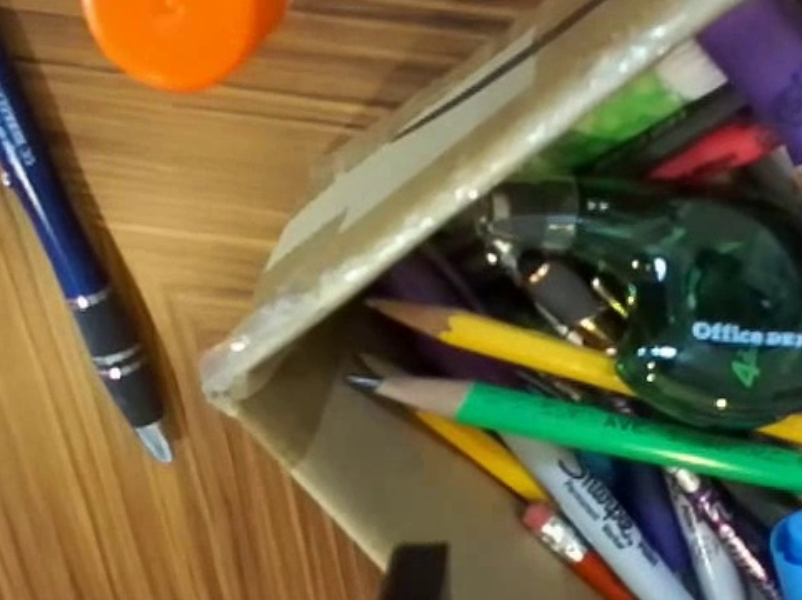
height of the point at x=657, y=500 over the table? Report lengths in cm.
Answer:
4.8 cm
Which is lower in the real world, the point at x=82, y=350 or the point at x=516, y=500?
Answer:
The point at x=82, y=350
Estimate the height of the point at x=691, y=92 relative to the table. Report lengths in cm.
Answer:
5.6 cm
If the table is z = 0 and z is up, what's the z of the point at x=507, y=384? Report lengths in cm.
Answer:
6.3 cm
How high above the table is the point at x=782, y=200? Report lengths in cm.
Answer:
4.5 cm
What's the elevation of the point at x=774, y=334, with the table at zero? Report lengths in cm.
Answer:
7.5 cm
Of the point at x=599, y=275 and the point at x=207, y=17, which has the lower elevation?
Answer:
The point at x=599, y=275
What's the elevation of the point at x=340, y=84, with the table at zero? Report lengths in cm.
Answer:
0.0 cm
